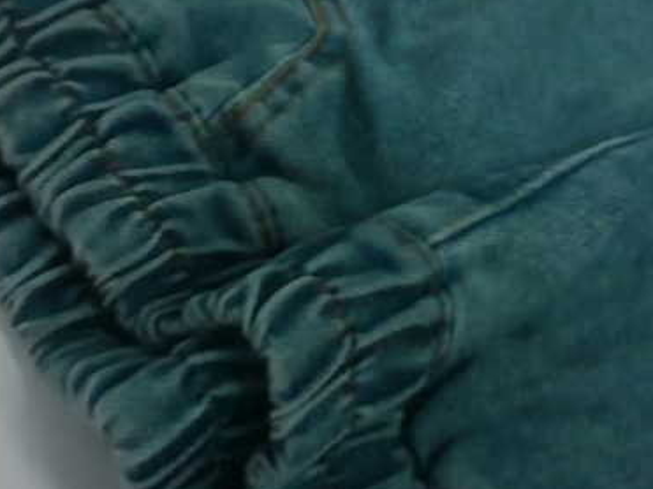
Prompt: What's the range from the camera to pixel [270, 301]?
Response: 19.4 cm

Prompt: What's the range from the camera to pixel [451, 458]?
Response: 22.0 cm

Prompt: What's the range from the camera to pixel [407, 458]?
Response: 21.1 cm

Prompt: What's the range from the camera to pixel [307, 273]?
Response: 20.0 cm

Prompt: What's the range from the camera to pixel [370, 435]?
Response: 20.7 cm

Prompt: What's the range from the camera to pixel [516, 275]?
Response: 23.1 cm

